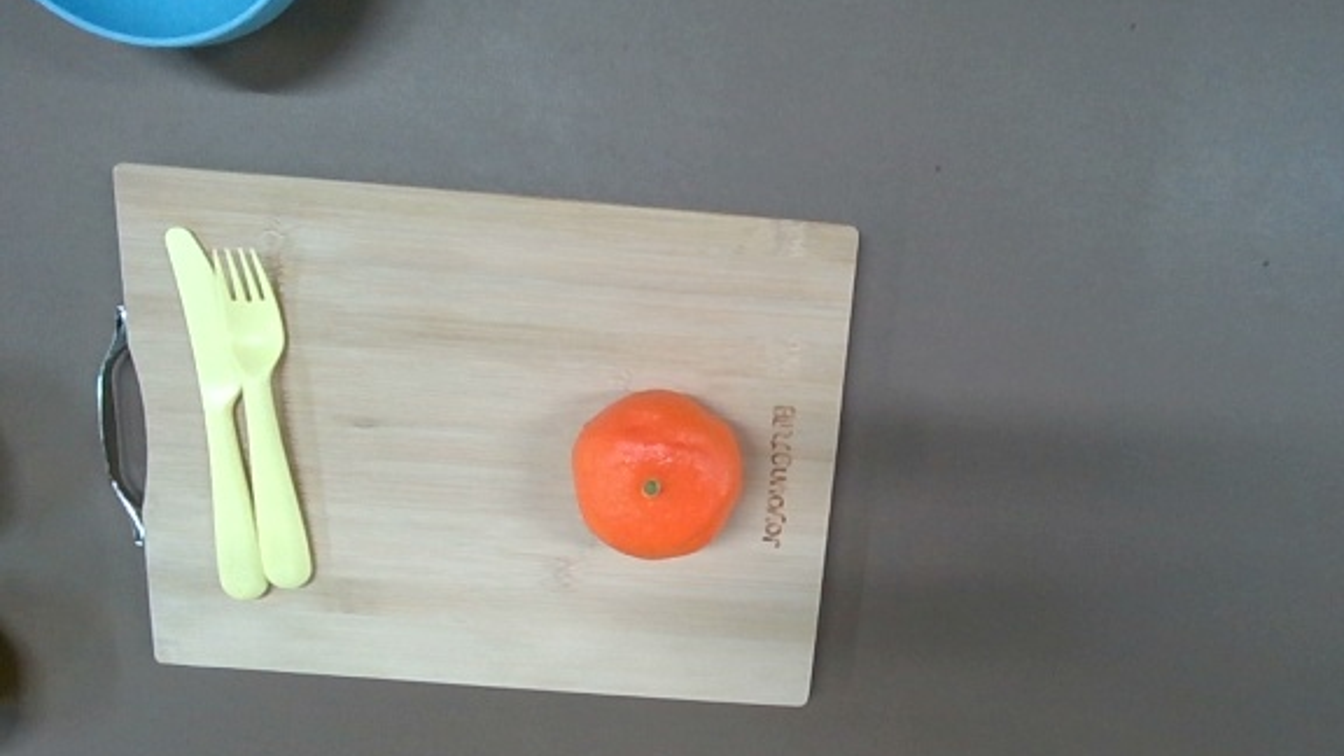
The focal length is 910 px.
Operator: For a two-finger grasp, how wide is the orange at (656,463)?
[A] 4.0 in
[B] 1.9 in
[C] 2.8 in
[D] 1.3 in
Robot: [C]
